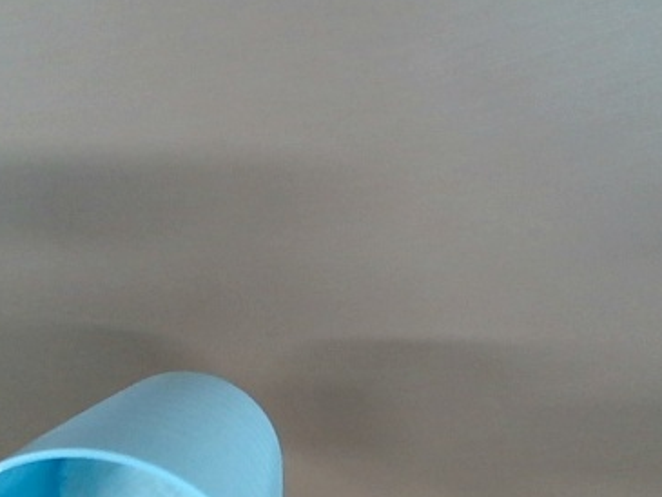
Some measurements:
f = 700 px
Between the spot at pixel (621, 95) and the spot at pixel (260, 421), the more distant from the lens is the spot at pixel (621, 95).
The Euclidean distance from the spot at pixel (133, 196) to the spot at pixel (234, 234) measures 4.1 centimetres.
In camera coordinates, the spot at pixel (311, 249) has a depth of 26.8 centimetres.
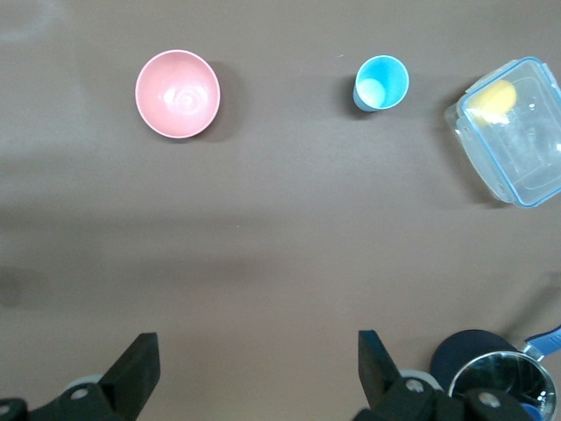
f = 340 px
Between the spot at pixel (535, 162) and the spot at pixel (67, 350), the more distant from the lens is the spot at pixel (67, 350).
The Euclidean distance from the spot at pixel (17, 332) to the spot at pixel (36, 398) measures 13.7 centimetres.
In camera coordinates, the spot at pixel (228, 66) has a depth of 56.9 centimetres.
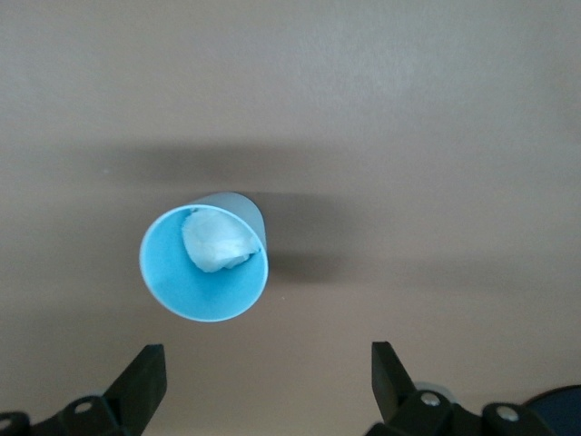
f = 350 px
Between the spot at pixel (452, 341) and the spot at pixel (166, 62), the more distant from the lens is the spot at pixel (452, 341).
The Euclidean distance from the spot at pixel (197, 24) to the spot at pixel (452, 341) measures 32.8 centimetres.
In camera coordinates, the spot at pixel (339, 389) has a depth of 33.0 centimetres.
